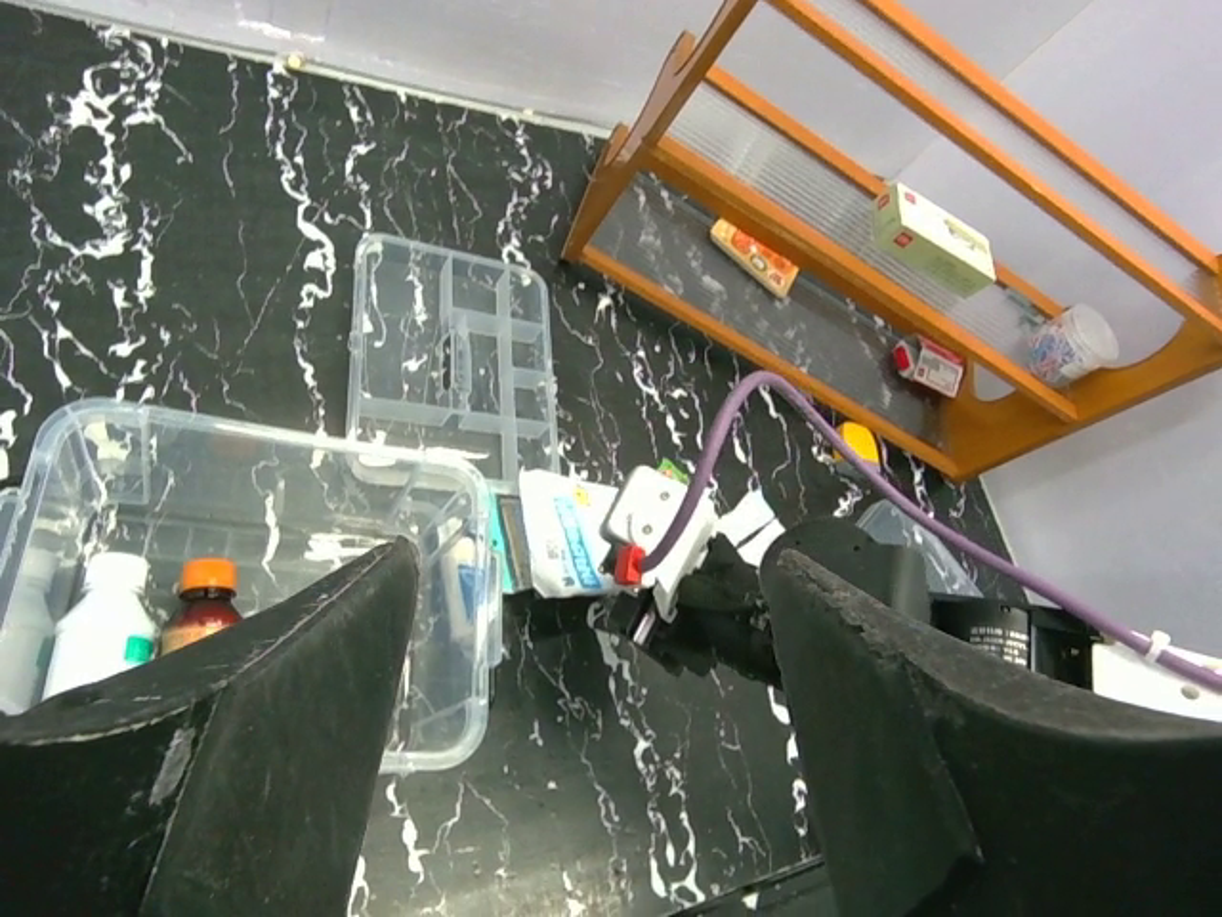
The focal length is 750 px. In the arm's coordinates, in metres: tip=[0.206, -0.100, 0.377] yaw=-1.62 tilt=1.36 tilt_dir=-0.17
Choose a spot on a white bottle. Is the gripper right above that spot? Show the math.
White bottle: at (107, 631)
Spot straight below the gripper: (300, 735)
Offset right in the image ≈ -0.108 m
Offset up in the image ≈ 0.040 m
Image right, in the arm's axes = (cos(yaw), sin(yaw)) = (cos(-1.62), sin(-1.62)) = (-0.049, -0.999)
Image up, in the arm's axes = (-sin(yaw), cos(yaw)) = (0.999, -0.049)
Move = offset right × image right + offset up × image up = -0.108 × (-0.049, -0.999) + 0.040 × (0.999, -0.049) = (0.045, 0.106) m
New position = tip + move = (0.206, -0.100) + (0.045, 0.106) = (0.251, 0.006) m
Distance to move = √(0.045² + 0.106²) = 0.115 m
Lined up (within 0.02 m)? 0.115 ≥ 0.02, so no
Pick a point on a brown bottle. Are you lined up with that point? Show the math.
Brown bottle: at (210, 577)
Spot straight below the gripper: (300, 735)
Offset right in the image ≈ -0.067 m
Offset up in the image ≈ 0.077 m
Image right, in the arm's axes = (cos(yaw), sin(yaw)) = (cos(-1.62), sin(-1.62)) = (-0.049, -0.999)
Image up, in the arm's axes = (-sin(yaw), cos(yaw)) = (0.999, -0.049)
Move = offset right × image right + offset up × image up = -0.067 × (-0.049, -0.999) + 0.077 × (0.999, -0.049) = (0.080, 0.063) m
New position = tip + move = (0.206, -0.100) + (0.080, 0.063) = (0.286, -0.037) m
Distance to move = √(0.080² + 0.063²) = 0.102 m
Lined up (within 0.02 m)? 0.102 ≥ 0.02, so no
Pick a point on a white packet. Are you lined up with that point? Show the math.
White packet: at (566, 511)
Spot straight below the gripper: (300, 735)
Offset right in the image ≈ 0.150 m
Offset up in the image ≈ 0.161 m
Image right, in the arm's axes = (cos(yaw), sin(yaw)) = (cos(-1.62), sin(-1.62)) = (-0.049, -0.999)
Image up, in the arm's axes = (-sin(yaw), cos(yaw)) = (0.999, -0.049)
Move = offset right × image right + offset up × image up = 0.150 × (-0.049, -0.999) + 0.161 × (0.999, -0.049) = (0.153, -0.158) m
New position = tip + move = (0.206, -0.100) + (0.153, -0.158) = (0.359, -0.258) m
Distance to move = √(0.153² + (-0.158)²) = 0.220 m
Lined up (within 0.02 m)? 0.220 ≥ 0.02, so no
